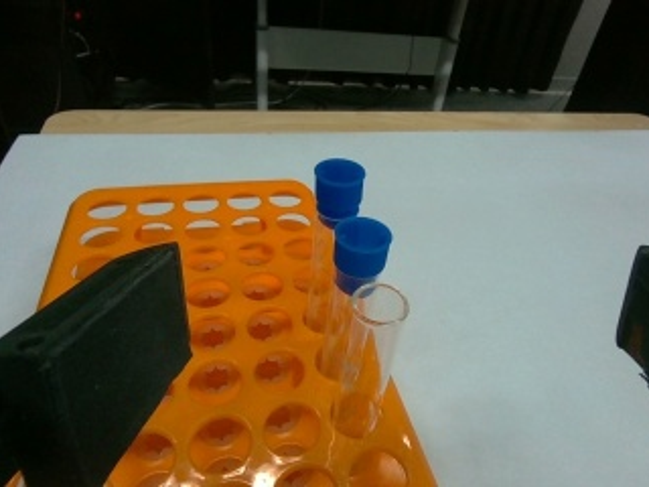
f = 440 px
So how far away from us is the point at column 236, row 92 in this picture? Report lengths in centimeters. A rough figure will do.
208 centimeters
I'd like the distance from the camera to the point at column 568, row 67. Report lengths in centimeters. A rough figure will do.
245 centimeters
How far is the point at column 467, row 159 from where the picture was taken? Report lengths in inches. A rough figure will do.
17 inches
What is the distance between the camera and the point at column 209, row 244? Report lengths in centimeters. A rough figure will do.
22 centimeters
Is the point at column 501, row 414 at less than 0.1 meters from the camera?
Nope
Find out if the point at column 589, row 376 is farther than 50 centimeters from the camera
Nope
